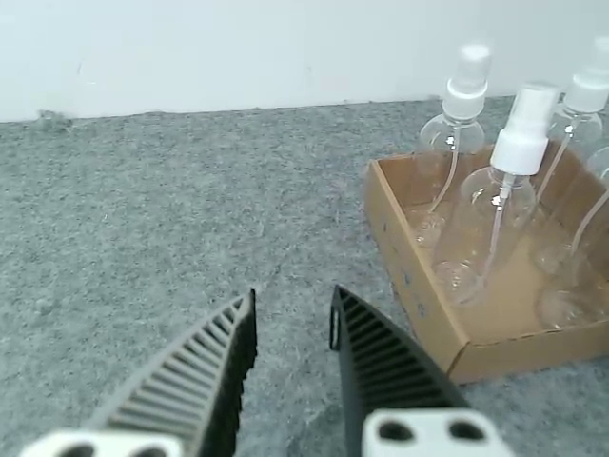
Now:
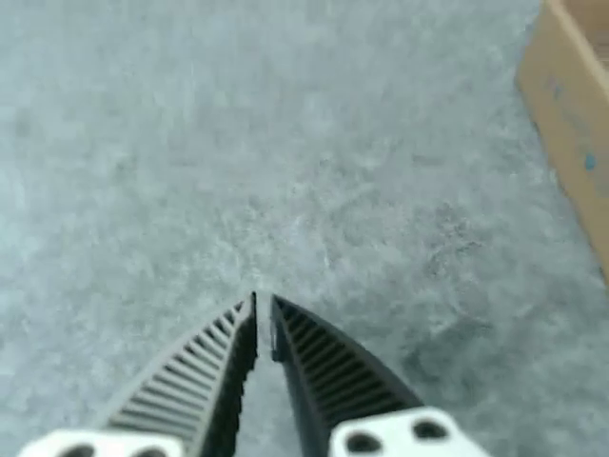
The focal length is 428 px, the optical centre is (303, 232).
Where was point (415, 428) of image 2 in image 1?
on the gripper
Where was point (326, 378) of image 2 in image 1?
on the gripper
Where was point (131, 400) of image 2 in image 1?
on the gripper
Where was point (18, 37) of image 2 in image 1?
out of view
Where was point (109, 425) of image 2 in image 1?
on the gripper
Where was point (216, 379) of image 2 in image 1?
on the gripper
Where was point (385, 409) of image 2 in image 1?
on the gripper
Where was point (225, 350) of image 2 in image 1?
on the gripper
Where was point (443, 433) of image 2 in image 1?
on the gripper
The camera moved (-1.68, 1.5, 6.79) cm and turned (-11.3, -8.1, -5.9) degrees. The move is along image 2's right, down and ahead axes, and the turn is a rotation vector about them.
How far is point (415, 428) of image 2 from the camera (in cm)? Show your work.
Match in image 1: it moves with the camera, so can't triangulate
Estimated depth ≈ 7.5 cm
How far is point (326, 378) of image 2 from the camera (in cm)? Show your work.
Match in image 1: it moves with the camera, so can't triangulate
Estimated depth ≈ 9.3 cm
